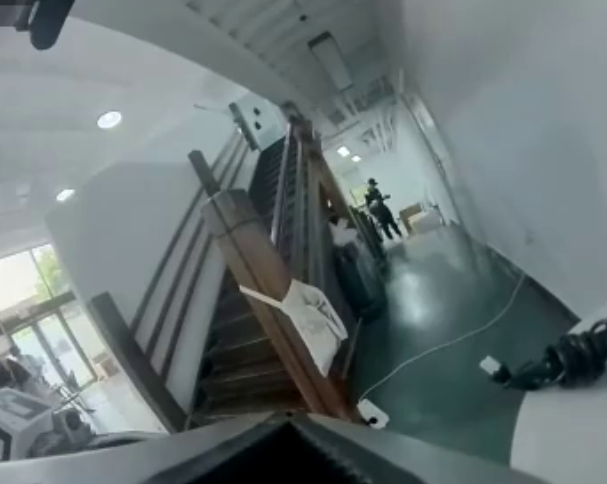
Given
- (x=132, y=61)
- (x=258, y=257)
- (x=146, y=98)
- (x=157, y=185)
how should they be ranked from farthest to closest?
(x=146, y=98) > (x=132, y=61) > (x=157, y=185) > (x=258, y=257)

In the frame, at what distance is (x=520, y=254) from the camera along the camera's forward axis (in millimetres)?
1643

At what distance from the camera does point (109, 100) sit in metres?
4.49

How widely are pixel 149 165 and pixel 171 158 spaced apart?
0.42 m

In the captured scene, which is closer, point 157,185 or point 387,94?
point 157,185

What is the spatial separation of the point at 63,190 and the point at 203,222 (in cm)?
519.0

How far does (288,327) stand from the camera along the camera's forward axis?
104.4 centimetres

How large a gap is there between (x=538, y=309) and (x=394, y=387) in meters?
1.03

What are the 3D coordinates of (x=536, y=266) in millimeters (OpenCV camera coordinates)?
(1465, 103, 1398)

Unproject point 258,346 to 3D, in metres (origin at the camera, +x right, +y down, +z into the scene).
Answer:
(-0.332, 0.765, 1.852)

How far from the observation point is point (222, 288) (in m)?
2.80

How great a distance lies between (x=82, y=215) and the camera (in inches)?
72.88

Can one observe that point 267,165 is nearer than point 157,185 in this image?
No

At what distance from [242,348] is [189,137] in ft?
10.71

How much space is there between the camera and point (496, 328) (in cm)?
140.3

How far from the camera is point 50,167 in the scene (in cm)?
467.4

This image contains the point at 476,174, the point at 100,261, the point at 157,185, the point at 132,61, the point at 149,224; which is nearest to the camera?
the point at 100,261

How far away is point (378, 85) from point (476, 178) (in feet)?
8.38

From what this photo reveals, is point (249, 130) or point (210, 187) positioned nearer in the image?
point (210, 187)

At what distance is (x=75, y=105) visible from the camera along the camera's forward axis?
13.177 ft

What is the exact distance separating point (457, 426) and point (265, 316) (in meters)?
0.98

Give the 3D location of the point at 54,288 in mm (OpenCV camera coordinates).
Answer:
(-5525, 819, 4573)

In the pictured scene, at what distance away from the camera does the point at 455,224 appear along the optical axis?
4.16 metres
